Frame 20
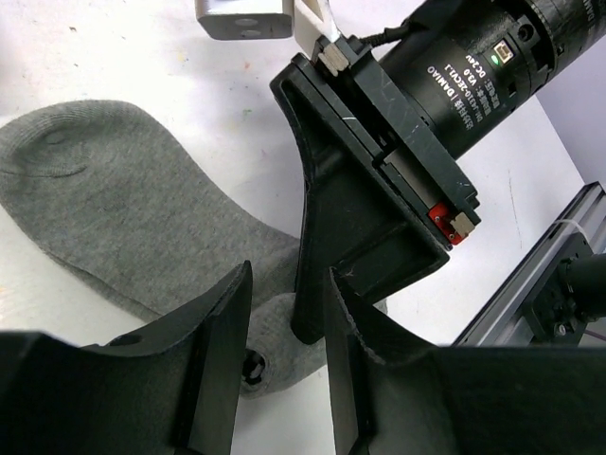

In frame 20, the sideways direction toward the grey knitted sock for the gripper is left.
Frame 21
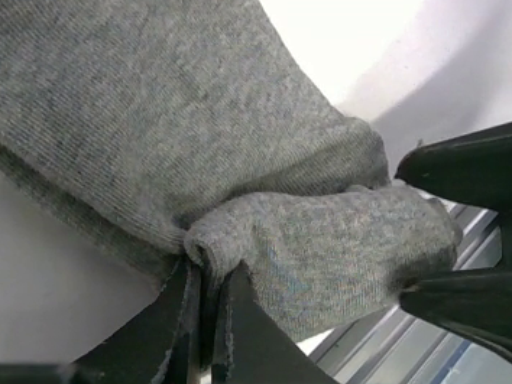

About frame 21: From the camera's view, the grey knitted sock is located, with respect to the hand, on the left.
